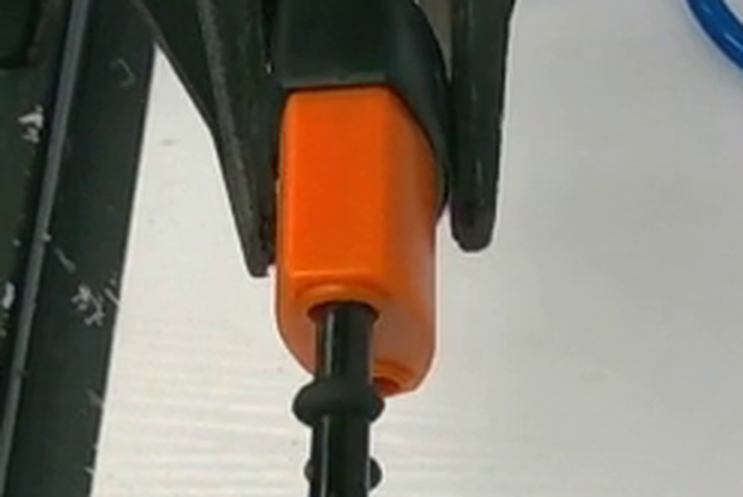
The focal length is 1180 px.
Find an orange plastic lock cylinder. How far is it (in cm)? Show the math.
Position in the image: (359, 194)
Edges: (277, 236), (433, 242)
Size in the image = sqrt((433 - 277)^2 + (242 - 236)^2) = 156 px
Physical size: about 1.9 cm
Distance from the camera = focal length * physical size / size in the image = 1180 * 1.9 / 156 = 14.4 cm
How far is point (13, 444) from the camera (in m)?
0.449
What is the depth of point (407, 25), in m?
0.151
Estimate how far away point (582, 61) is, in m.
0.457
